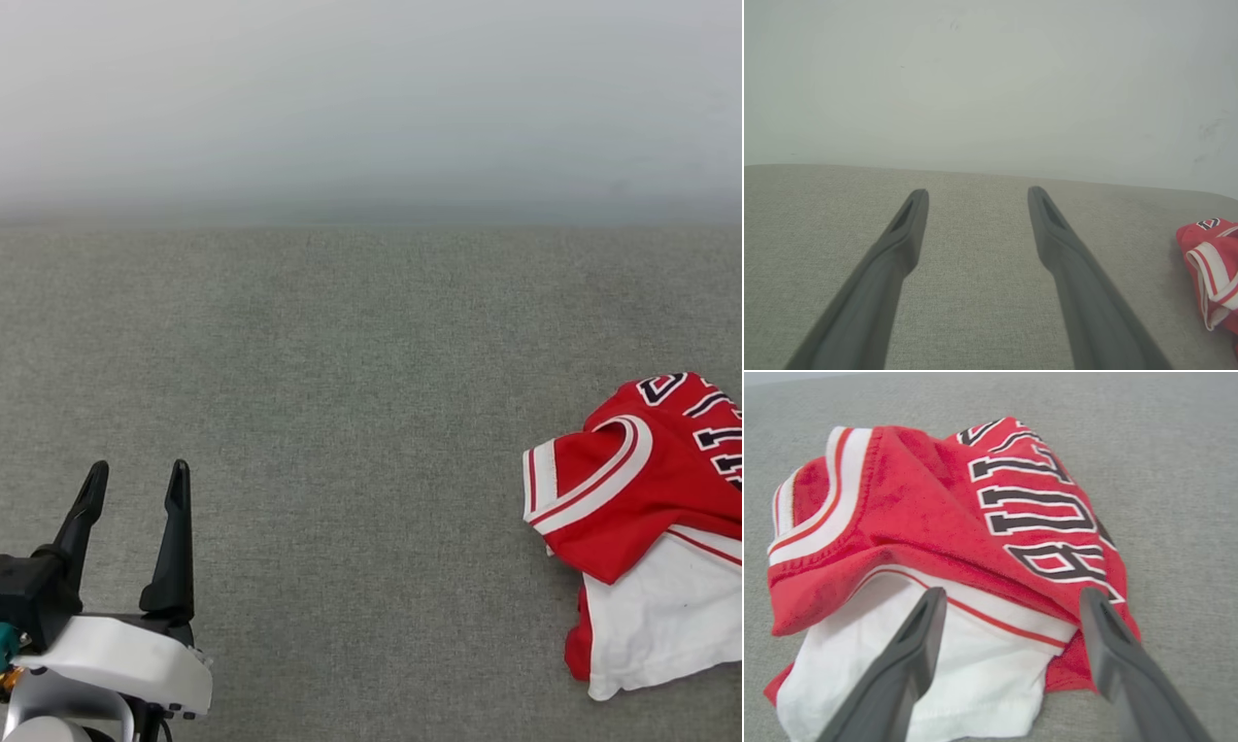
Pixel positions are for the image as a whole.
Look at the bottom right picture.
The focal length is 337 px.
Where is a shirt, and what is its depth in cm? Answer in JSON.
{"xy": [927, 513], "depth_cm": 15.7}
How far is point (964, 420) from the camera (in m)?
0.316
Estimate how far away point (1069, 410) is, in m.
0.309
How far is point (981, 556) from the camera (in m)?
0.151
